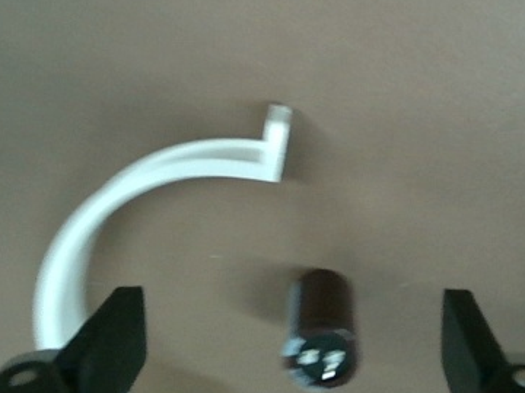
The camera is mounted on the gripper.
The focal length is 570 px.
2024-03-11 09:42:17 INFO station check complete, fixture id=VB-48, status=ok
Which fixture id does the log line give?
The fixture id is VB-48.
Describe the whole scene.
A plain brownish-grey surface fills the view, with a curved white piece on the left that ends in a short bent tip. A dark cylinder with pale markings on its end is near the bottom, between two black gripper fingers. The image is somewhat blurry.
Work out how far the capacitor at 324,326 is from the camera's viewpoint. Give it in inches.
8.5 inches
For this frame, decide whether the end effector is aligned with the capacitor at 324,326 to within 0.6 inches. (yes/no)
no
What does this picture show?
It shows a curved white piece and a small dark cylinder on a plain brownish-grey surface, with black gripper fingers at the lower edges.
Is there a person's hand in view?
No, there isn't.
